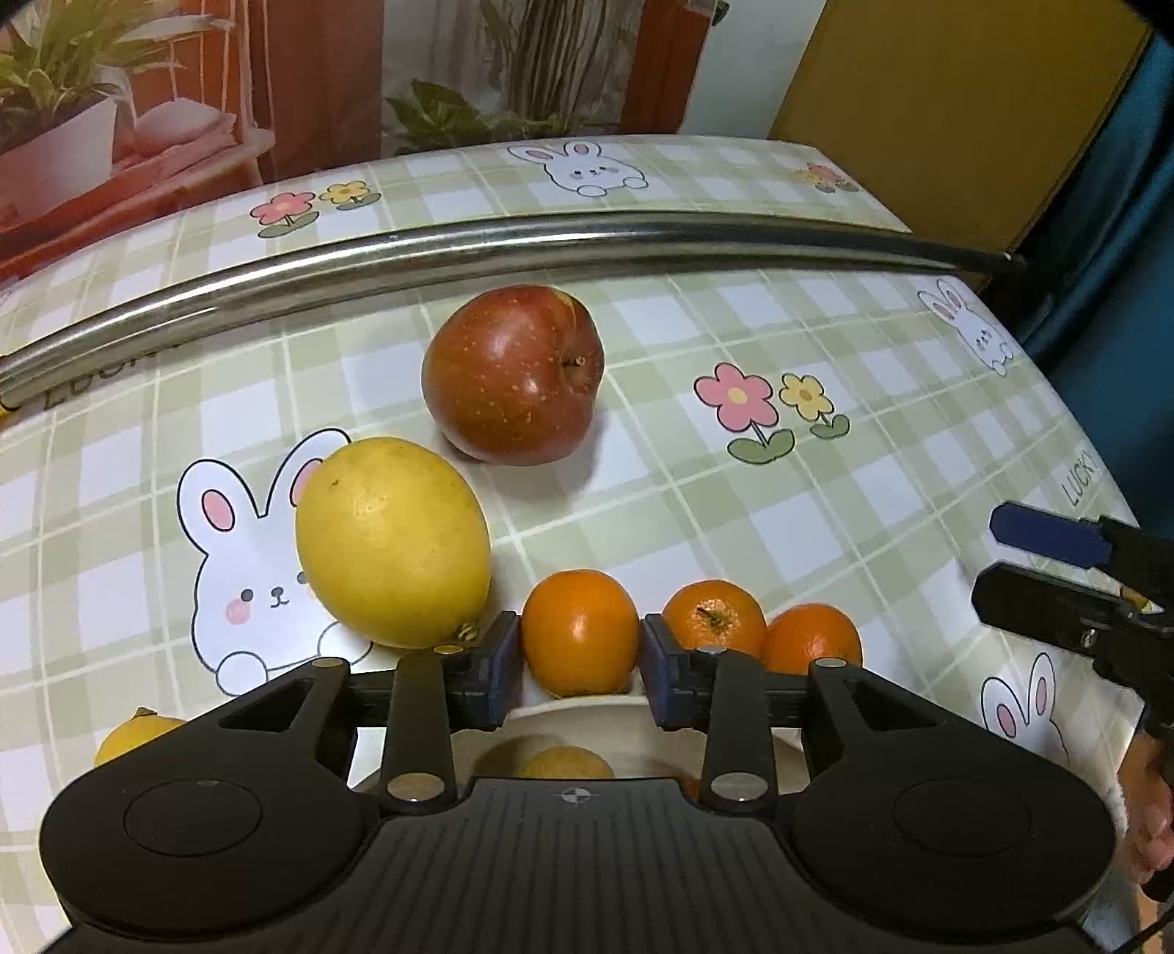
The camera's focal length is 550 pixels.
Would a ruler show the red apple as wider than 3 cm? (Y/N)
Y
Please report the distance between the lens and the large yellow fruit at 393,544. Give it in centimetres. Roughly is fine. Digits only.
12
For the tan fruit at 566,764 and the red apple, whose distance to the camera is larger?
red apple
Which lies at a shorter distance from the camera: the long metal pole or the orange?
orange
